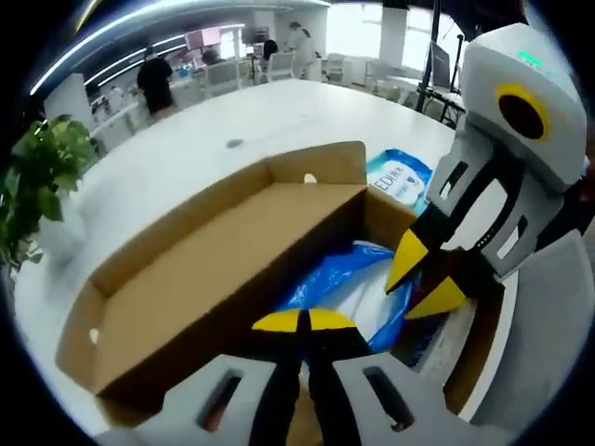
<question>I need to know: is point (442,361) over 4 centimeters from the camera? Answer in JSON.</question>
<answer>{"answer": true}</answer>
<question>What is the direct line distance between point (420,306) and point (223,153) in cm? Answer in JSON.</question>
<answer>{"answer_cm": 39.6}</answer>
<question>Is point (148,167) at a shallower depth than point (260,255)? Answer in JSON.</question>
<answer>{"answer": false}</answer>
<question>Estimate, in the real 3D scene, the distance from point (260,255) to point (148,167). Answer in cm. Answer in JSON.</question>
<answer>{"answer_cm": 44.5}</answer>
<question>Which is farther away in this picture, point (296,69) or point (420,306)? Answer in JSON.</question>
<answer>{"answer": "point (296,69)"}</answer>
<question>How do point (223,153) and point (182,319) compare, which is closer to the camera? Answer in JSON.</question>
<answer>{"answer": "point (182,319)"}</answer>
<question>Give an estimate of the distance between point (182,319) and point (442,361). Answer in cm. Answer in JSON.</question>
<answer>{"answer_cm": 16.5}</answer>
